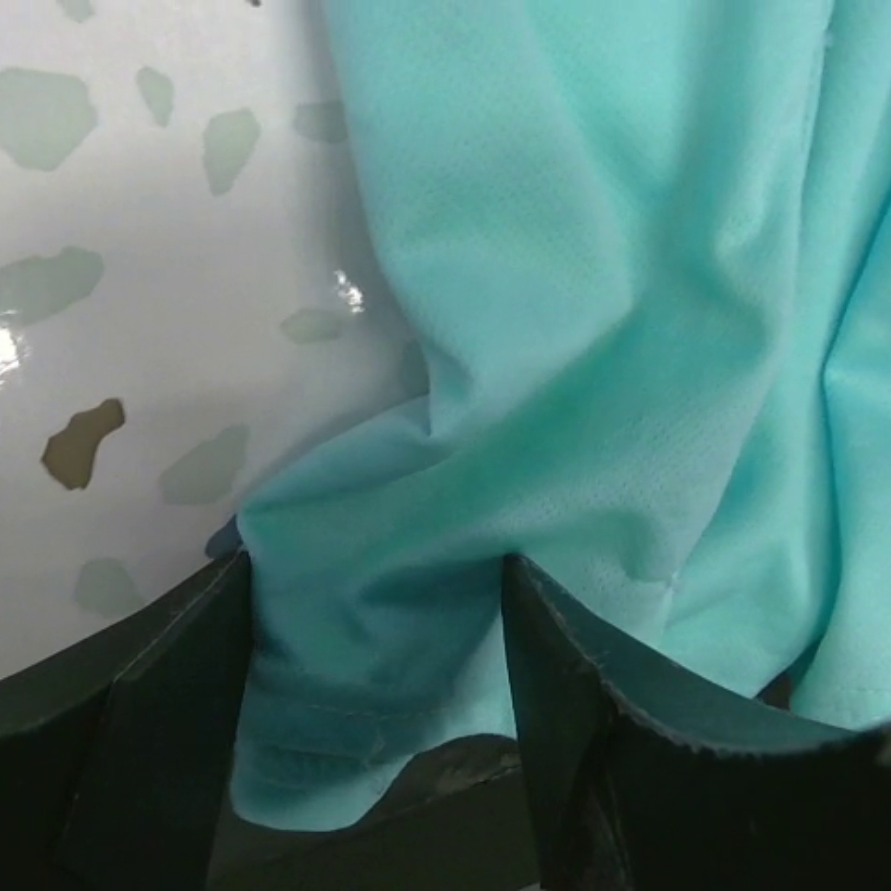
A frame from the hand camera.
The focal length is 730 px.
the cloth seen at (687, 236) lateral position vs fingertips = 6.2 centimetres right
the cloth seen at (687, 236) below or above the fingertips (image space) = above
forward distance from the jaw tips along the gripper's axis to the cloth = 4.5 centimetres
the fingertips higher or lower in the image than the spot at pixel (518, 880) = higher
